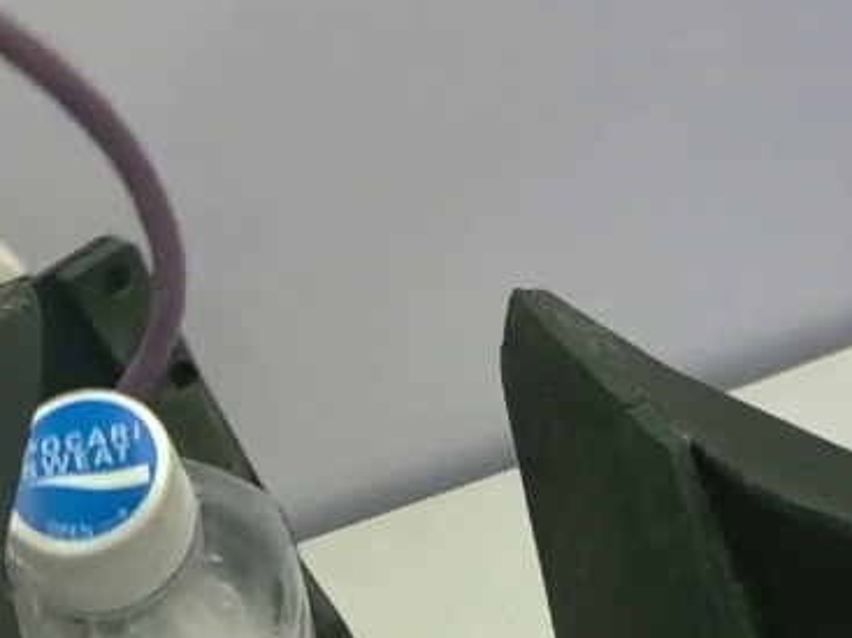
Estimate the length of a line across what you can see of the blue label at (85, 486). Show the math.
Actual span: about 2.3 cm
Edges: (75, 539), (103, 401)
Apparent span = sqrt((103 - 75)^2 + (539 - 401)^2) = 141 px
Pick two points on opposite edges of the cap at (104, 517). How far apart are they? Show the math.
Actual span: about 3.8 cm
Edges: (84, 613), (131, 397)
Apparent span = sqrt((131 - 84)^2 + (613 - 397)^2) = 221 px
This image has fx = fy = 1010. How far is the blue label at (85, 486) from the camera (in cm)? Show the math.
Distance from the camera = focal length * actual span / apparent span = 1010 * 2.3 / 141 = 16.5 cm
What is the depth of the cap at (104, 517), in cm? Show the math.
Distance from the camera = focal length * actual span / apparent span = 1010 * 3.8 / 221 = 17.4 cm
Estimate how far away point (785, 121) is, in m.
0.79
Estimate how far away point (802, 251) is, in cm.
84.7
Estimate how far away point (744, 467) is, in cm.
8.0
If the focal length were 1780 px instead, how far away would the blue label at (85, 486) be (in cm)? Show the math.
Distance from the camera = focal length * actual span / apparent span = 1780 * 2.3 / 141 = 29.0 cm
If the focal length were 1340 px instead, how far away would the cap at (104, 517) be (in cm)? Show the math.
Distance from the camera = focal length * actual span / apparent span = 1340 * 3.8 / 221 = 23.0 cm
